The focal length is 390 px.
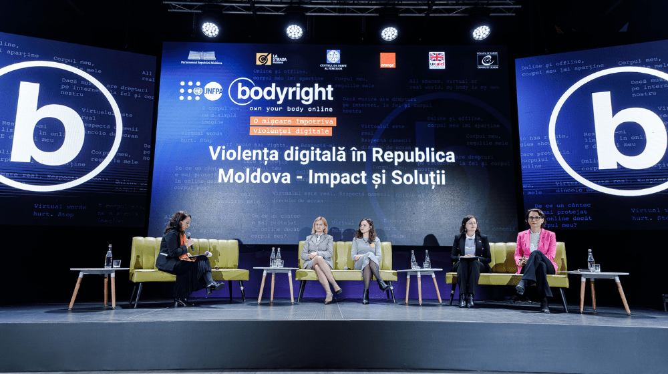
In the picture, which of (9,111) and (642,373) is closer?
(642,373)

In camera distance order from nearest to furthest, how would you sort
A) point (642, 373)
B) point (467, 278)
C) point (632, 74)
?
point (642, 373), point (467, 278), point (632, 74)

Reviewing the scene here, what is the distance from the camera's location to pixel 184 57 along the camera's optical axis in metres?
5.28

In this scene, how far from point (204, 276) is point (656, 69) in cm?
586

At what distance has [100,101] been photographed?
16.4ft

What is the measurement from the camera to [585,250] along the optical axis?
16.3 ft

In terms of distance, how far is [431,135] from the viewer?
17.0ft

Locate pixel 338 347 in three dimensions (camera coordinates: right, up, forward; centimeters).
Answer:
(3, -113, 273)

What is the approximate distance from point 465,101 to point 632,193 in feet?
7.43

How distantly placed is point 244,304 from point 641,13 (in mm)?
6301

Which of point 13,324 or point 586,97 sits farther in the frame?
point 586,97

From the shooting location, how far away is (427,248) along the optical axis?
16.4 feet

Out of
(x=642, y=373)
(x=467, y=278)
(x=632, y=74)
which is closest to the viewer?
(x=642, y=373)

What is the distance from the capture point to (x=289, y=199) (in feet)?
16.4

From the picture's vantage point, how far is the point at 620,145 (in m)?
4.77

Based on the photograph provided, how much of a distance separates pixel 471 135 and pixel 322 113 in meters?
1.99

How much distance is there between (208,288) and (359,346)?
184 centimetres

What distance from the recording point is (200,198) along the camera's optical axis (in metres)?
4.96

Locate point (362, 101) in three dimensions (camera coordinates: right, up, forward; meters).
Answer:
(0.38, 1.15, 5.25)

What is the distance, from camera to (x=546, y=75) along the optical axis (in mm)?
5184

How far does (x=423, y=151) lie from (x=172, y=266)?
10.9 ft

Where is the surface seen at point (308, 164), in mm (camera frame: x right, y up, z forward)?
(-336, 293, 5086)
